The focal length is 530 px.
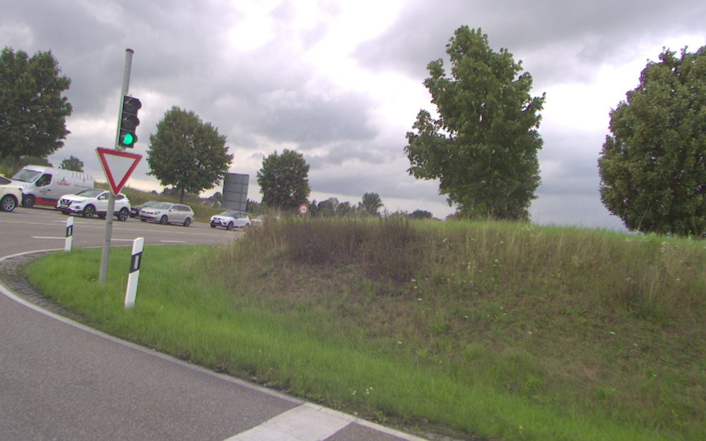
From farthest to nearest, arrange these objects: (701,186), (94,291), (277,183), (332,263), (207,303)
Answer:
(277,183) → (701,186) → (332,263) → (207,303) → (94,291)

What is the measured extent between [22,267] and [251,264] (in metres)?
4.34

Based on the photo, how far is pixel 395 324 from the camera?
7912 millimetres

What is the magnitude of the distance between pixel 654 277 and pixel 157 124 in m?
55.5

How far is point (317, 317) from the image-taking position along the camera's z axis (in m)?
8.10

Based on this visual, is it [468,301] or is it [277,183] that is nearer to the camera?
[468,301]

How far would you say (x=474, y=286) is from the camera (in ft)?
27.7

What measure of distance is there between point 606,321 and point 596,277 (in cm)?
85

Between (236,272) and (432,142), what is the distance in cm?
721

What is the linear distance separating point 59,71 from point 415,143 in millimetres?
35214

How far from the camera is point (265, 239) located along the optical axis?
38.6ft

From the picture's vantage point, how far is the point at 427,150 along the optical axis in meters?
15.8

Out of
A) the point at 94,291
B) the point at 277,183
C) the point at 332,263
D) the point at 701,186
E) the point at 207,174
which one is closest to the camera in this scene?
the point at 94,291

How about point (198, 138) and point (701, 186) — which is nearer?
point (701, 186)

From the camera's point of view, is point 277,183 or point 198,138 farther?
point 277,183

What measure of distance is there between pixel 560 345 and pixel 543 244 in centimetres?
214

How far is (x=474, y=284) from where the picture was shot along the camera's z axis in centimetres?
840

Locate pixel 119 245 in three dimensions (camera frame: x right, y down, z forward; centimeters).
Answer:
(-745, 76, 1640)

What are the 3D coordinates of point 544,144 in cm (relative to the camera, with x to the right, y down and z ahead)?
(590, -228, 1692)

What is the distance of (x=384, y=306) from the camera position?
8.39 m

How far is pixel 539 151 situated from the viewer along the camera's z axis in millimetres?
16853

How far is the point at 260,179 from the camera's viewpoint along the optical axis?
73.7m

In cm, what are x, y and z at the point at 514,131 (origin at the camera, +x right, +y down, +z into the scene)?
(436, -233, 1478)
